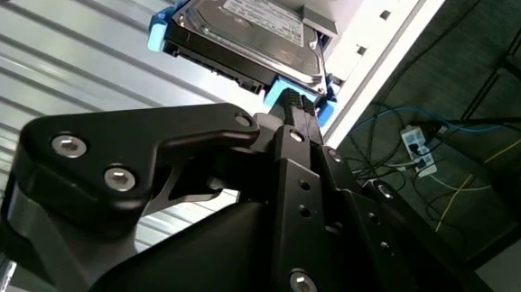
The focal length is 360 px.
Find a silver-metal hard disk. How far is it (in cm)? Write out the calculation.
Position in the image: (228, 29)
Opposite edges: (182, 8), (324, 75)
Span in the image = sqrt((324 - 182)^2 + (75 - 8)^2) = 157 px
Actual span: about 9.6 cm
Distance = focal length * actual span / span in the image = 360 * 9.6 / 157 = 22.0 cm
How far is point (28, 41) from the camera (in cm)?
37.3
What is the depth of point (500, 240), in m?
1.60
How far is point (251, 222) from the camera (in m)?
0.09
